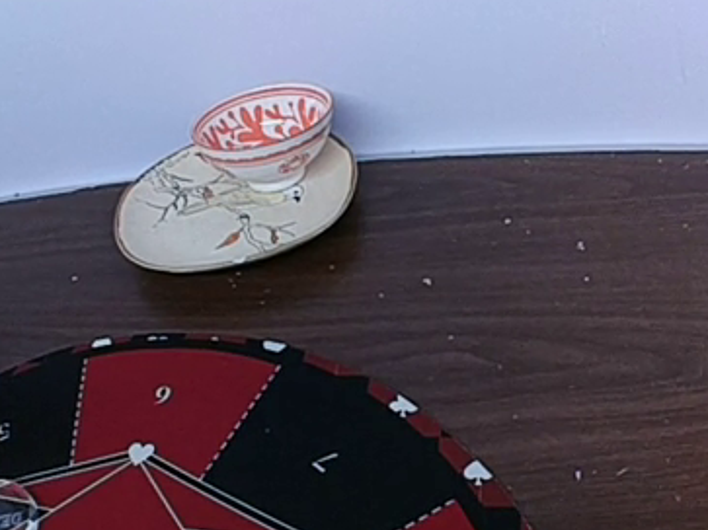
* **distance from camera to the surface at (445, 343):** 39.5 centimetres.
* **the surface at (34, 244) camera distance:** 55.4 centimetres.
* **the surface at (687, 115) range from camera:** 53.5 centimetres.
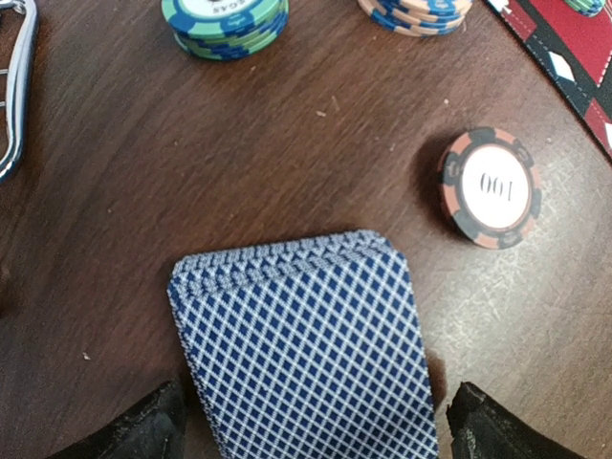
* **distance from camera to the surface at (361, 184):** 9.9 centimetres.
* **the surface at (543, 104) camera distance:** 10.2 centimetres.
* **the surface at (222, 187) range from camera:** 9.7 centimetres.
